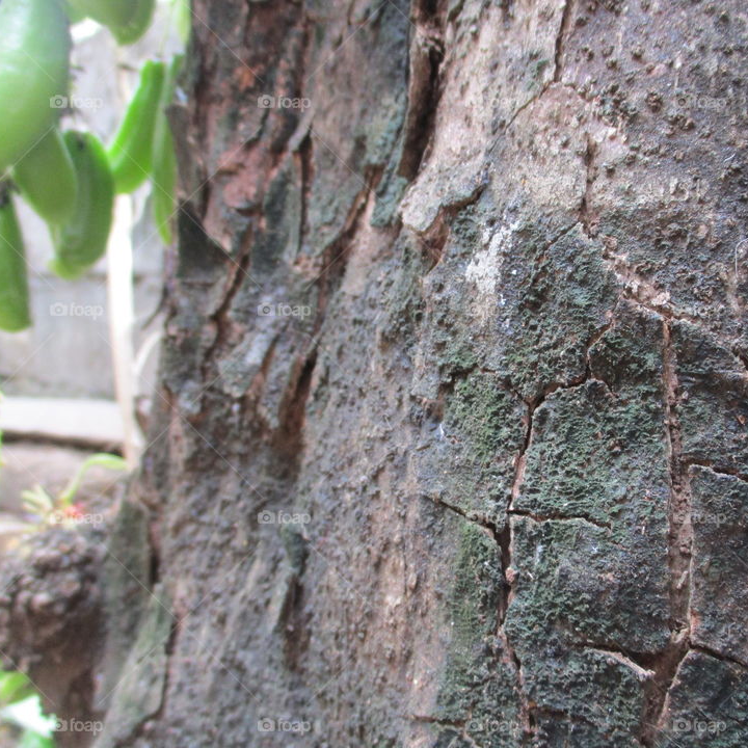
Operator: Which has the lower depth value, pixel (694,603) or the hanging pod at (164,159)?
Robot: Pixel (694,603).
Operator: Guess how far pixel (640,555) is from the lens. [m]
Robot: It's roughly 0.178 meters from the lens.
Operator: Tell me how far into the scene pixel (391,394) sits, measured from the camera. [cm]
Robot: It's 21.9 centimeters away.
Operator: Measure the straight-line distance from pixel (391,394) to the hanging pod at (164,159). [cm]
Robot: About 14.5 centimeters apart.
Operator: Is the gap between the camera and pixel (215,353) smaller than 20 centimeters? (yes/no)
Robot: no
